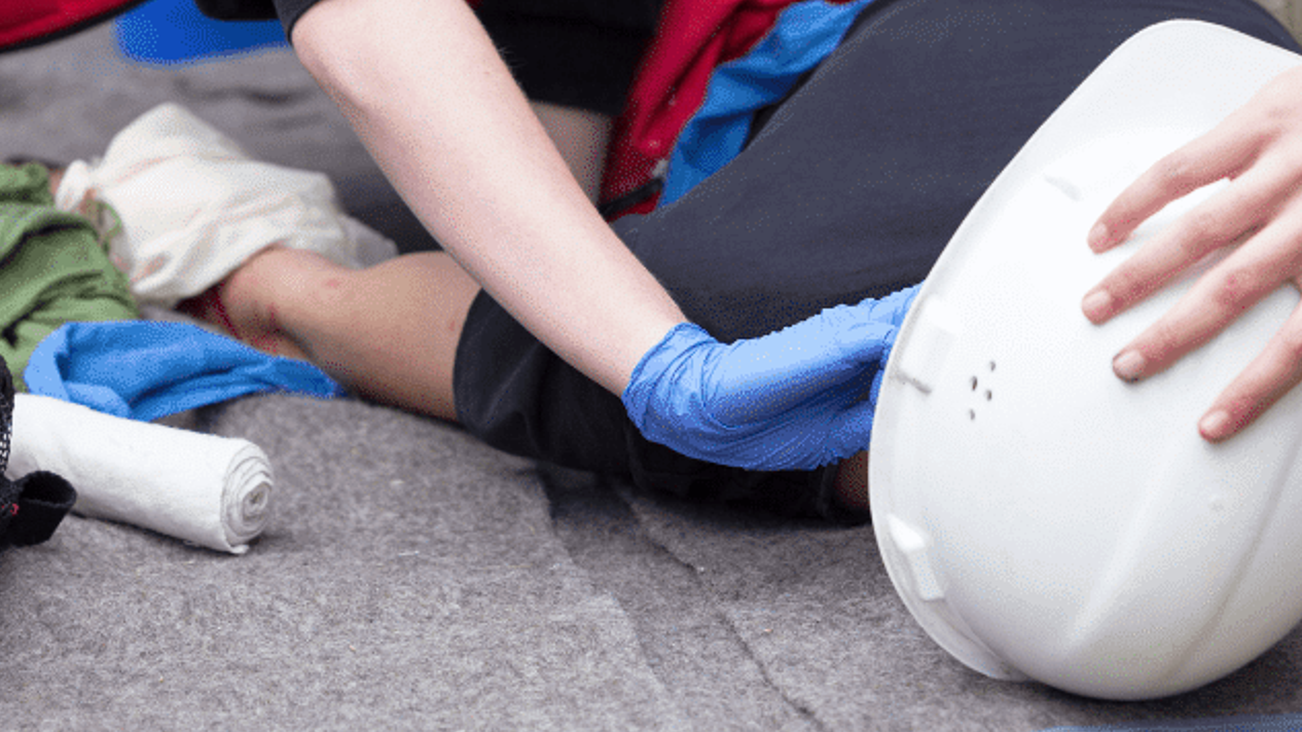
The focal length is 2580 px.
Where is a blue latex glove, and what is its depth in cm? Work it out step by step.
Pixel: (770, 389)
Opposite edges: (630, 416), (883, 364)
Apparent size = √((883 - 630)² + (416 - 364)²) = 258 px
Physical size ≈ 11.8 cm
Distance from the camera = focal length × physical size / apparent size = 2580 × 11.8 / 258 = 118.0 cm
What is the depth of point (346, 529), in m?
1.33
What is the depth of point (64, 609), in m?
1.23
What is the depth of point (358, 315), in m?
1.51
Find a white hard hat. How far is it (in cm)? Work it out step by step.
Pixel: (1093, 453)
Opposite edges: (1111, 693), (1130, 40)
Apparent size = √((1130 - 1111)² + (693 - 40)²) = 653 px
Physical size ≈ 27.0 cm
Distance from the camera = focal length × physical size / apparent size = 2580 × 27.0 / 653 = 106.7 cm
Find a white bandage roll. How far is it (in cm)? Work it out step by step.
Pixel: (147, 471)
Opposite edges: (11, 428), (266, 510)
Apparent size = √((266 - 11)² + (510 - 428)²) = 268 px
Physical size ≈ 13.5 cm
Distance from the camera = focal length × physical size / apparent size = 2580 × 13.5 / 268 = 130.0 cm
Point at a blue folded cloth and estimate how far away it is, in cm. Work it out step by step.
Pixel: (159, 367)
Opposite edges: (31, 362), (336, 383)
Apparent size = √((336 - 31)² + (383 - 362)²) = 306 px
Physical size ≈ 17.1 cm
Distance from the camera = focal length × physical size / apparent size = 2580 × 17.1 / 306 = 144.2 cm
